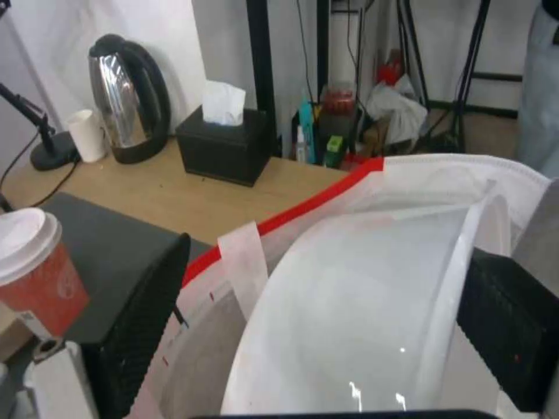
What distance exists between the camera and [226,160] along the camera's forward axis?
2.188 feet

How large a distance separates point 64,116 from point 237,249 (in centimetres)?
132.7

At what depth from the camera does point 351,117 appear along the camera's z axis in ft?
3.736

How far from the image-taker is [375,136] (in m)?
1.752

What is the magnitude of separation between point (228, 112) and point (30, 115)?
1.984 ft

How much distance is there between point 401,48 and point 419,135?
26.32 inches

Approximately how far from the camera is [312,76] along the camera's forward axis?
4.175 ft

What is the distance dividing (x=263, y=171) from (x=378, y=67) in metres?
1.914

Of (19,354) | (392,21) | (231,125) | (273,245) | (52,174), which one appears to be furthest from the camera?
(392,21)

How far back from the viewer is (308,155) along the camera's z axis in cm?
101.5

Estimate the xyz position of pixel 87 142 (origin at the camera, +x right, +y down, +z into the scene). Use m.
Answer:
(-0.536, -0.146, 0.787)

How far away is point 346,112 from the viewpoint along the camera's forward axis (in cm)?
113.7

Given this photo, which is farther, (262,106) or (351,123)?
(351,123)

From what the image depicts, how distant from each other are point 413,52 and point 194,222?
239.4cm

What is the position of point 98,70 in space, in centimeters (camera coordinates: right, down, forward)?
(-44.5, -26.1, 69.0)

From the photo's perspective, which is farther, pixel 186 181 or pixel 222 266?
pixel 186 181

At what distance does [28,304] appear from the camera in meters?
0.331

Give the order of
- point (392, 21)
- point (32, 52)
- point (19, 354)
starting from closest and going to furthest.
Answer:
point (19, 354) → point (32, 52) → point (392, 21)

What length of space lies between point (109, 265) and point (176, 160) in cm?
29.9

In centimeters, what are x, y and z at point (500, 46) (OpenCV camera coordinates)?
(168.9, -94.9, 214.6)

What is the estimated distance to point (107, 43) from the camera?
69.0 centimetres

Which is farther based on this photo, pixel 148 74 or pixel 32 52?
pixel 32 52

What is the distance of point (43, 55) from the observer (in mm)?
1000
